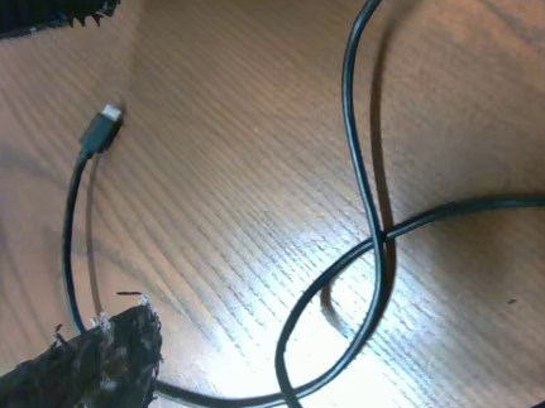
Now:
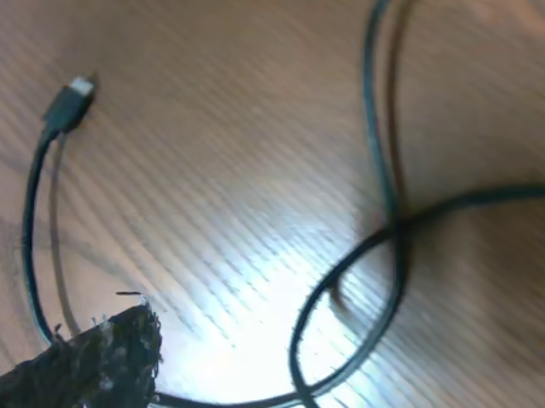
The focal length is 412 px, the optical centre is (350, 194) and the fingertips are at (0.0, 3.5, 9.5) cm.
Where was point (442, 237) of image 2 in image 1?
[422, 247]
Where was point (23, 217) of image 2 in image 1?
[64, 227]
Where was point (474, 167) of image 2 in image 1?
[451, 179]
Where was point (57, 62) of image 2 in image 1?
[93, 92]
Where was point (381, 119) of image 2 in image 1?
[365, 135]
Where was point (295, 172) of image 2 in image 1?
[290, 186]
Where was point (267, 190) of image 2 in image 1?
[266, 202]
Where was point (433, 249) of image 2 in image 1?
[413, 258]
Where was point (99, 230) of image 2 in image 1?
[125, 239]
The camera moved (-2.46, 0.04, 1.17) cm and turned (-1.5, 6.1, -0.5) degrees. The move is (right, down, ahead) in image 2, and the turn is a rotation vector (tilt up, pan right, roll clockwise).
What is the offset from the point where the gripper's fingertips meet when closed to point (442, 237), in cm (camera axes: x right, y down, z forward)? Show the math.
Match in image 1: (422, 247)
Lens distortion: small
Without the rotation = (422, 247) rotated by (1.5, -6.1, 0.5) degrees = (377, 236)
Parallax in x = 377 - 442 = -65 px
Pixels from centre = 377 - 350 = 27 px
Depth = (focal length * move right - pixels from centre * move ahead) / parallax = (412 * (-2.46) - 27 * 1.17) / (-65) = (-1013.52 - 31.59) / (-65) = -1045.11 / (-65) = 16.1 cm
Right of the camera = (x - centre x) * depth / focal length = (442 - 350) * 16.1 / 412 = 3.6 cm
Down from the camera = (y - centre y) * depth / focal length = (237 - 194) * 16.1 / 412 = 1.7 cm
Offset = (right, down, depth) - fingertips = (3.6, 1.7, 16.1) - (0.0, 3.5, 9.5) = (3.6, -1.8, 6.6) cm
Between the fingers? no
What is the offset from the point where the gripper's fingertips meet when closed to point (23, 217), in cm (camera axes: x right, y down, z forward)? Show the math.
Match in image 1: (64, 227)
Lens distortion: small
Without the rotation = (64, 227) rotated by (1.5, -6.1, 0.5) degrees = (-6, 216)
Parallax in x = -6 - 23 = -29 px
Pixels from centre = -6 - 350 = -356 px
Depth = (focal length * move right - pixels from centre * move ahead) / parallax = (412 * (-2.46) - (-356) * 1.17) / (-29) = (-1013.52 - (-416.52)) / (-29) = -597 / (-29) = 20.6 cm
Right of the camera ~ -16.6 cm
Down from the camera ~ 1.2 cm
Offset = (right, down, depth) - fingertips = (-16.6, 1.2, 20.6) - (0.0, 3.5, 9.5) = (-16.6, -2.3, 11.1) cm
Between the fingers? no
